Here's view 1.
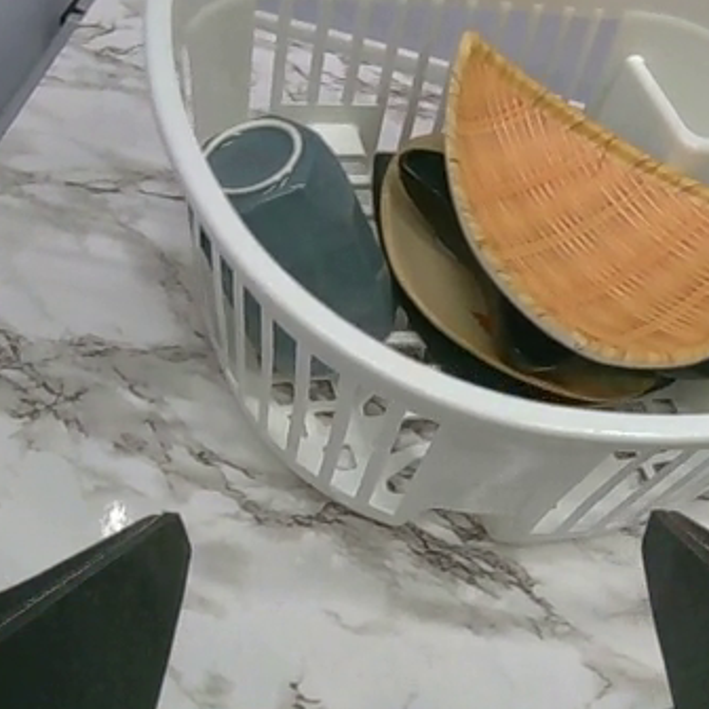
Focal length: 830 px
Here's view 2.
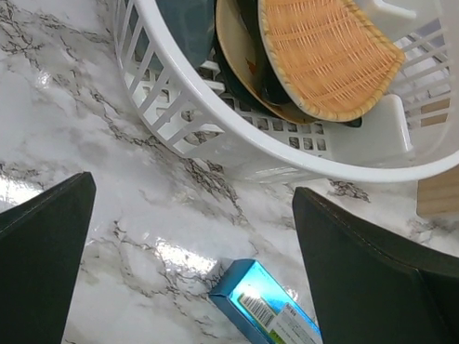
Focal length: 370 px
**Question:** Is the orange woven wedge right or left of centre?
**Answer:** Right

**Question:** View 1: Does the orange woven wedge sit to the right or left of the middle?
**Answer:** Right

